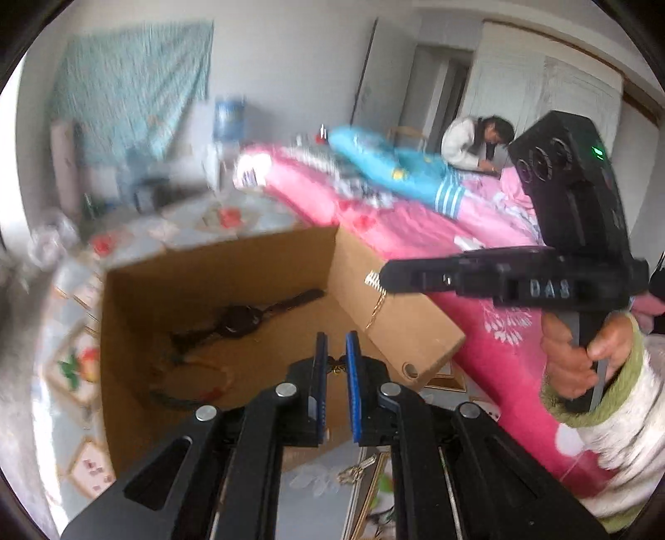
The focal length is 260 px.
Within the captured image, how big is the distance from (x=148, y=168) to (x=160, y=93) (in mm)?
598

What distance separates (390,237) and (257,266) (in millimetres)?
302

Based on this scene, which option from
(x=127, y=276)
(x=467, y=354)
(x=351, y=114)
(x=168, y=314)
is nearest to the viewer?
(x=127, y=276)

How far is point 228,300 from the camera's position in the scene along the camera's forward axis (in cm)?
30.7

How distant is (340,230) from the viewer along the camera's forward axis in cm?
34.2

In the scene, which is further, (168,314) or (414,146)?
(414,146)

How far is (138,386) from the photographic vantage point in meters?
0.175

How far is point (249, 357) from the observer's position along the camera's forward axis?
0.279 metres

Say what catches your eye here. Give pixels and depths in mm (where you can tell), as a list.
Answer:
- water bottle (227, 119)
- person (474, 141): 1325 mm
- black wristwatch (243, 320): 304 mm
- thin gold chain (376, 308)
- pink cover (437, 233): 598 mm
- open cardboard box (399, 332): 292 mm

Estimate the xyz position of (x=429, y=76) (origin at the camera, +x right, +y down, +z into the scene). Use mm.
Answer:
(1254, -2621, 2347)

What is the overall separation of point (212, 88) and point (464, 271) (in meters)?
2.183

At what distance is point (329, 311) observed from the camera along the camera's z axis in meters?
0.368

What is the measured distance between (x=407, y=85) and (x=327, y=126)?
1.248m

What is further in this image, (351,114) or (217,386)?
(351,114)

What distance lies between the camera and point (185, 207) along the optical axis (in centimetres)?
53.2

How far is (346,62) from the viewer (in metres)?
1.802

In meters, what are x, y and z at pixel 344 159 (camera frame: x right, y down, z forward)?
(0.042, -0.412, 0.811)

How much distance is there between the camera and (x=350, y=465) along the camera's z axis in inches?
7.97
